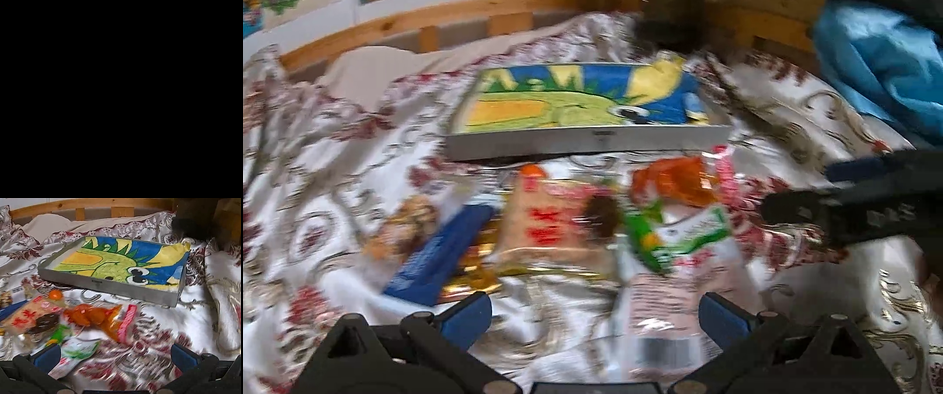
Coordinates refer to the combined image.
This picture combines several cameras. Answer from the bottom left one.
Which of these two is further from the camera: the tray located at <114, 285>, the green-and-white packet located at <77, 351>?

tray

Work out how far point <224, 320> is from the camera's viewpoint. Give it in millimetres. Just the number.

195

Give me the direct distance from the tray located at <114, 285> to the green-and-white packet located at <77, 351>. Give it in millimetres. Just the number.

163

